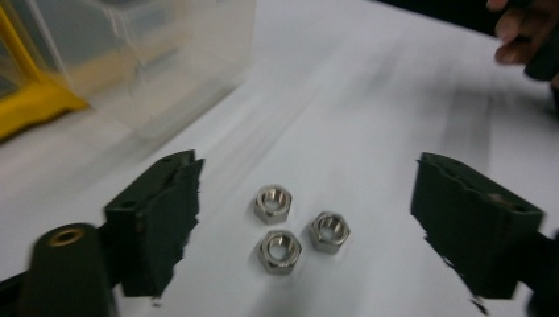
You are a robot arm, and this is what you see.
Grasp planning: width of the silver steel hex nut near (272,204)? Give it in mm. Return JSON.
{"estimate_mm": 22}
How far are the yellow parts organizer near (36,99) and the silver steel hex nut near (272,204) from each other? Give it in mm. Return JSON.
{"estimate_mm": 173}
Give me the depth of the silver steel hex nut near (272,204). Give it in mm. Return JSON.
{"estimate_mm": 182}
